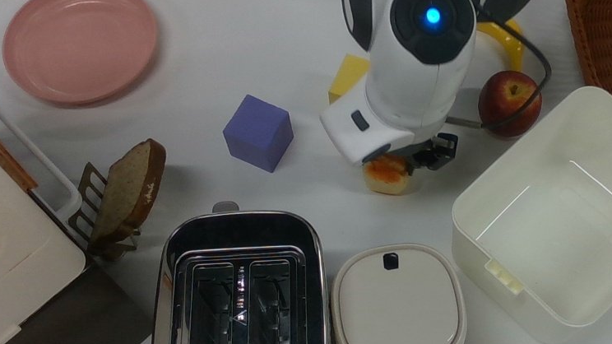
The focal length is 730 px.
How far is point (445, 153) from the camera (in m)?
0.821
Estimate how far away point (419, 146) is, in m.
0.769
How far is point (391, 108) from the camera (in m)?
0.664
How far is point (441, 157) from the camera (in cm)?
82.8
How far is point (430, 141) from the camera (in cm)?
81.6
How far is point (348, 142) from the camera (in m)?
0.697
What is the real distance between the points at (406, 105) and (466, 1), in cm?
10.5
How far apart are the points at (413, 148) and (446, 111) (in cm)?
8.9
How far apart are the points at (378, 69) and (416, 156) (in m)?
0.242
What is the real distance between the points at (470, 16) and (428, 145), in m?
0.244
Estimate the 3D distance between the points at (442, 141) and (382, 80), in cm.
21.2
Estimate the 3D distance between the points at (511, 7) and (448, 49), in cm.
12.5
